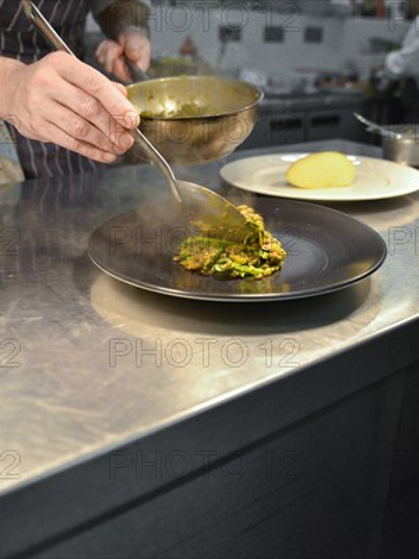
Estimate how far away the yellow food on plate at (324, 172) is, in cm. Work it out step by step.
Edge pixels: (285, 173), (355, 170)
Actual size ≈ 14.8 cm
Size in pixels = √((355 - 285)² + (173 - 170)²) = 70 px
Focal length ≈ 630 px
Distance from the camera = focal length · actual size / size in pixels = 630 · 14.8 / 70 = 133.2 cm
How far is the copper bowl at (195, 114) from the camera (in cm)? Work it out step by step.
Edge pixels: (134, 107), (262, 92)
Actual size ≈ 23.3 cm
Size in pixels = √((262 - 134)² + (107 - 92)²) = 129 px
Distance from the camera = focal length · actual size / size in pixels = 630 · 23.3 / 129 = 113.8 cm
